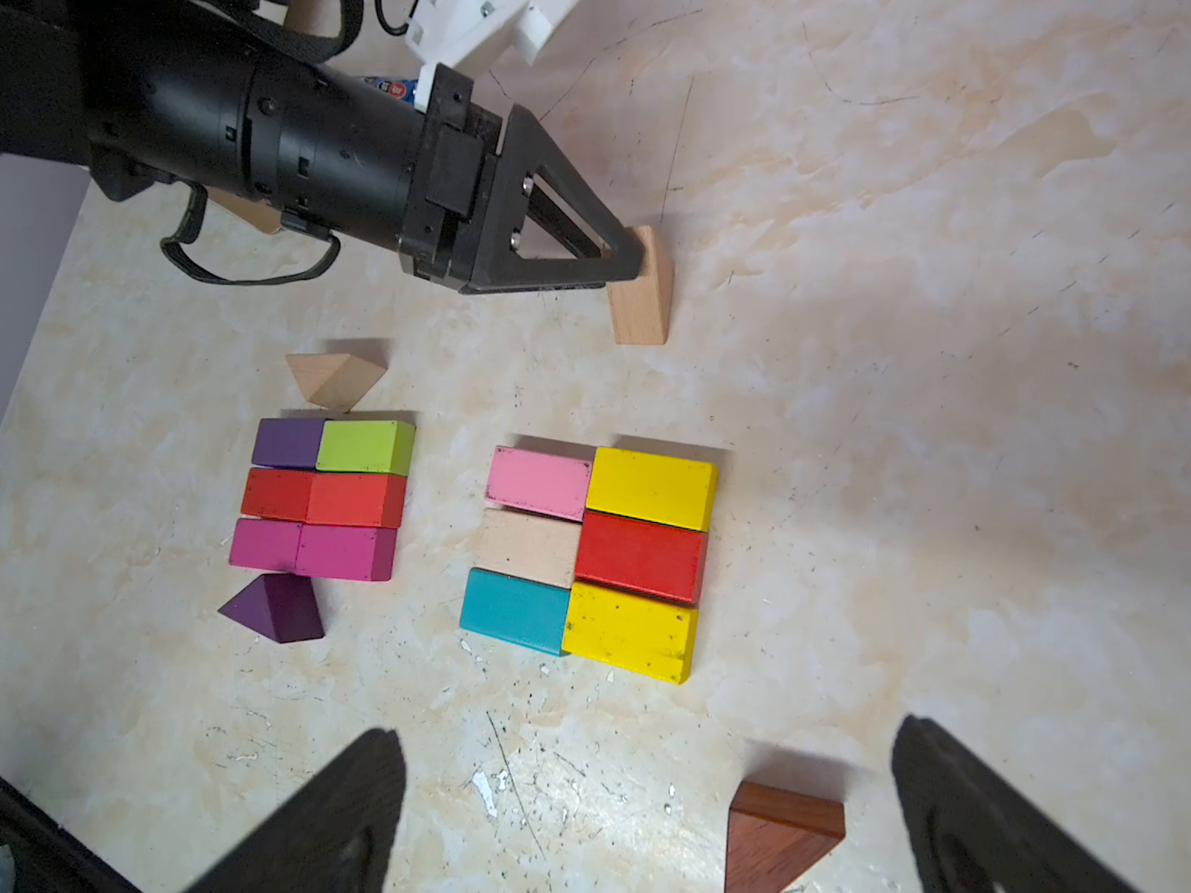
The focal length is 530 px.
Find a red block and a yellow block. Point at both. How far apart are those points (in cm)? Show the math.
Red block: pixel (641, 557), depth: about 25.1 cm
Yellow block: pixel (630, 632), depth: about 24.5 cm
Difference across the image: about 3.2 cm
Depth difference = 25.1 - 24.5 = 0.6 cm
Distance = sqrt(difference across the image^2 + depth difference^2) = sqrt(3.2^2 + 0.6^2) = 3.3 cm
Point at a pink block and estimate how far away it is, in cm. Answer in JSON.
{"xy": [536, 481], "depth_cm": 27.7}
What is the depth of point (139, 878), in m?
0.33
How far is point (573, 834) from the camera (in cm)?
25.0
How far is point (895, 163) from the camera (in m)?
0.26
